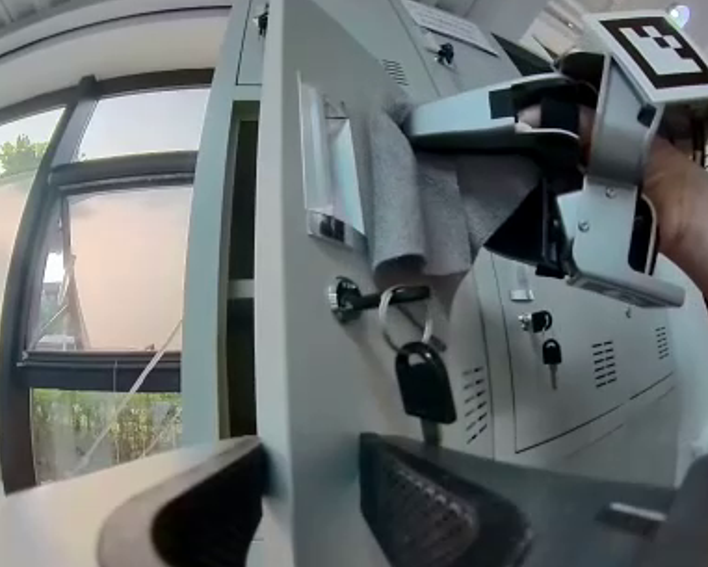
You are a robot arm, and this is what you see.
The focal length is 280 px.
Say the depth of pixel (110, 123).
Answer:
Pixel (110, 123) sits about 100.5 centimeters away.
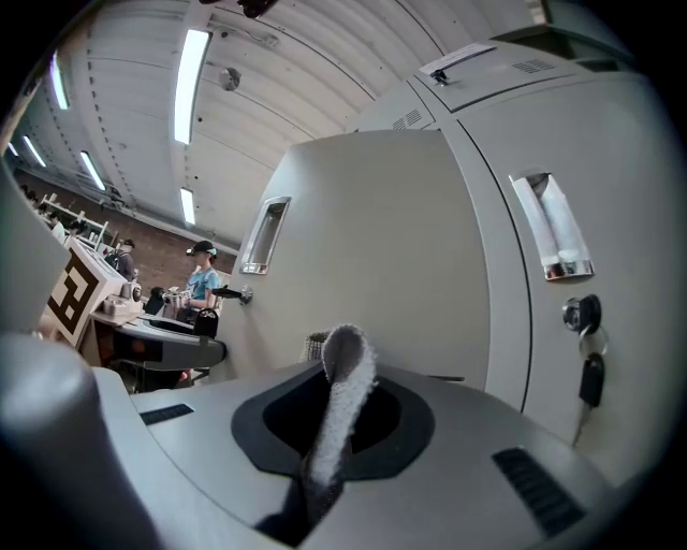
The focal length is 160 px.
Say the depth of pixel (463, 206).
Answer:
Pixel (463, 206) sits about 12.7 centimeters away.
